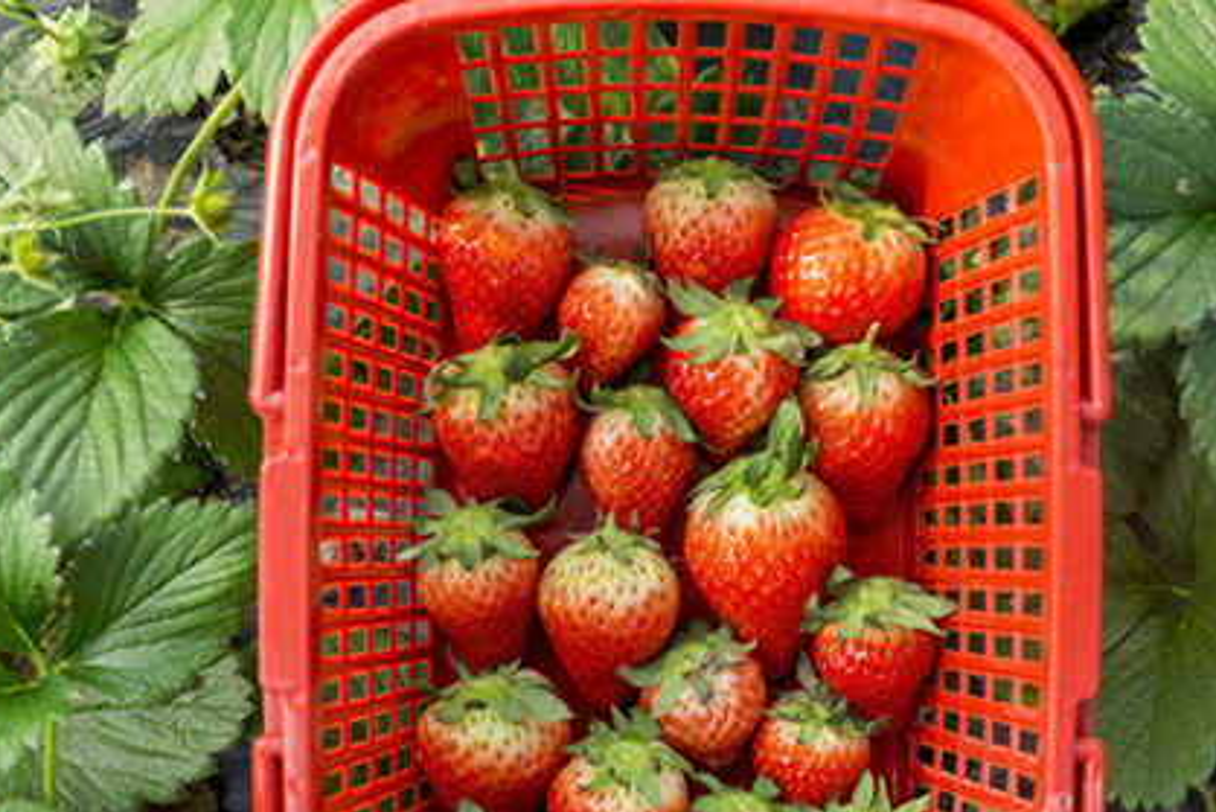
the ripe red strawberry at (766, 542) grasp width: 3.6 centimetres
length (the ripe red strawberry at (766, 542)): 6.0 centimetres
